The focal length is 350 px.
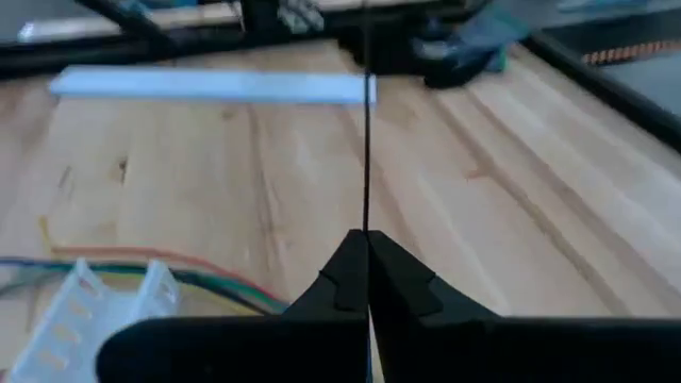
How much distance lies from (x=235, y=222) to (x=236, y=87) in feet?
0.661

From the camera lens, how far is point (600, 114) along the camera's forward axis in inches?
15.54

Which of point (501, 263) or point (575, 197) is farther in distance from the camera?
point (575, 197)

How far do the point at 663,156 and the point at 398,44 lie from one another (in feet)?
1.038

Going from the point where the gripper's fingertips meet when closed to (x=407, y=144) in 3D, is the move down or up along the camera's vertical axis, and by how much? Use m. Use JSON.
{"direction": "up", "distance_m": 0.067}

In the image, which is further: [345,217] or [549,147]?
[549,147]

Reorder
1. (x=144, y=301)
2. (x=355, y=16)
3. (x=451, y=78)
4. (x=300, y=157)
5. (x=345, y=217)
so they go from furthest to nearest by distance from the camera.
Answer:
1. (x=355, y=16)
2. (x=451, y=78)
3. (x=300, y=157)
4. (x=345, y=217)
5. (x=144, y=301)

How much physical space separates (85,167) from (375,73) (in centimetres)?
33.7

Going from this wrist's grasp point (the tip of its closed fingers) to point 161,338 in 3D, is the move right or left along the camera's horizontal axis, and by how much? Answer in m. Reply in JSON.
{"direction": "left", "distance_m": 0.029}

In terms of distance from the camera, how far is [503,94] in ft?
1.378

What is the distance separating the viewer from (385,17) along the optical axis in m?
0.512

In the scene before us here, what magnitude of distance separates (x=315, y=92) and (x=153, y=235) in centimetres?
23.5

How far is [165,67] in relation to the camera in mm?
449

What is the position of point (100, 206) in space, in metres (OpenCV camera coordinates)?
(-0.205, 0.014, 0.294)

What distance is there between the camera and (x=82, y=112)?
383 millimetres

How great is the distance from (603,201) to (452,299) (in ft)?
1.054

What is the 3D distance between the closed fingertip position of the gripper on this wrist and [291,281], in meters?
0.155

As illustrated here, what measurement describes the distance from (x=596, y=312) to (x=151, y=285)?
0.291m

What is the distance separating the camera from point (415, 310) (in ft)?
0.209

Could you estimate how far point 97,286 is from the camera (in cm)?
22.3

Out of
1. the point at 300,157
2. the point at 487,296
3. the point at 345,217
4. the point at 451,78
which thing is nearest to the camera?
the point at 487,296

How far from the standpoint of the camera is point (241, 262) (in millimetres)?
260

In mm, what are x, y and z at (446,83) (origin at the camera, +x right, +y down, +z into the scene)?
(131, -132, 423)

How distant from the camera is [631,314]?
0.771 feet

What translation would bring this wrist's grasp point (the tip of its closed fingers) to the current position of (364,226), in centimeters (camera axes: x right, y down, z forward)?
(1.0, 1.0, 17.3)

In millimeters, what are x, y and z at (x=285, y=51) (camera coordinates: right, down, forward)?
(-76, -196, 485)
